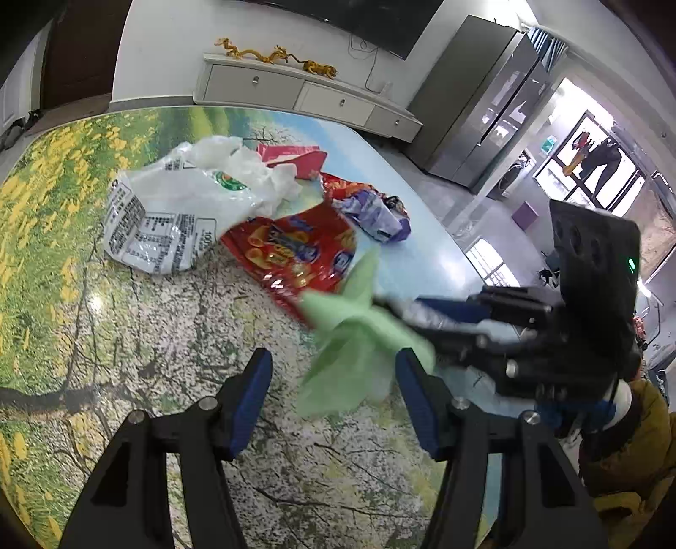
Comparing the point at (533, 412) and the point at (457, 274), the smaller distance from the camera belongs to the point at (533, 412).
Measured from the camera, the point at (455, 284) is 10.5 inches away.
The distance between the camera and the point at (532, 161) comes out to 103.9 inches.
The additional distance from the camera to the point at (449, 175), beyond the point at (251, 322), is 80.1 inches.
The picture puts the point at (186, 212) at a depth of 4.9 inches.
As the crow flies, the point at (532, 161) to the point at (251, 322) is 167.8 inches.
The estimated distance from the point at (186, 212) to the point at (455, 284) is 10.4 inches.
